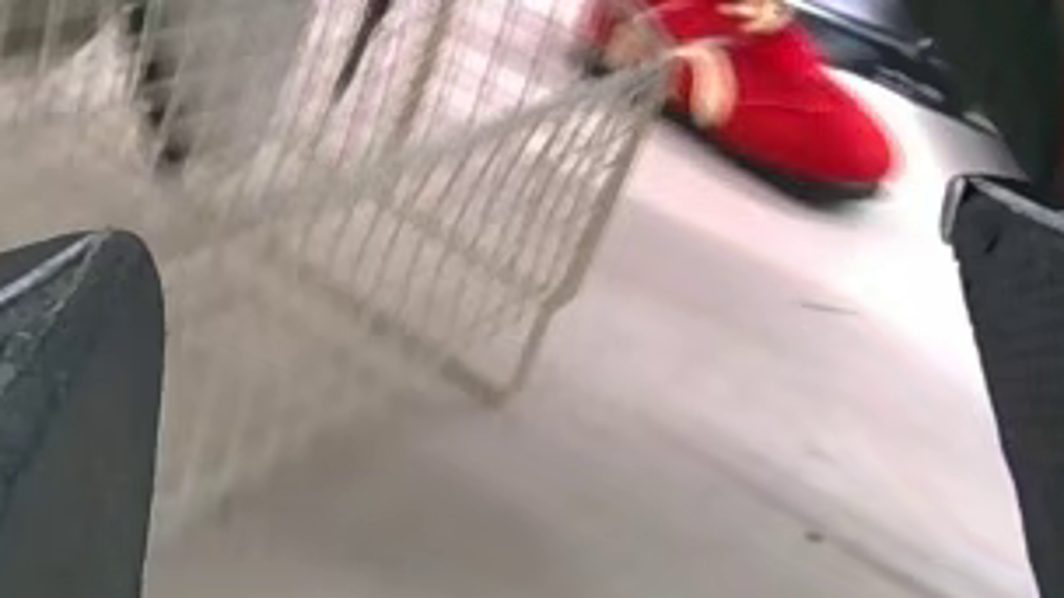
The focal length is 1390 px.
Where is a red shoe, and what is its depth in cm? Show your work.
Position in the image: (754, 96)
Edge pixels: (703, 141), (789, 13)
Size in pixels = √((789 - 703)² + (141 - 13)²) = 154 px
Actual size ≈ 7.1 cm
Depth = focal length × actual size / size in pixels = 1390 × 7.1 / 154 = 64.1 cm
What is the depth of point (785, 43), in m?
0.612
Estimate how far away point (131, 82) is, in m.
0.332
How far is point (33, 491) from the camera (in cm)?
6.7
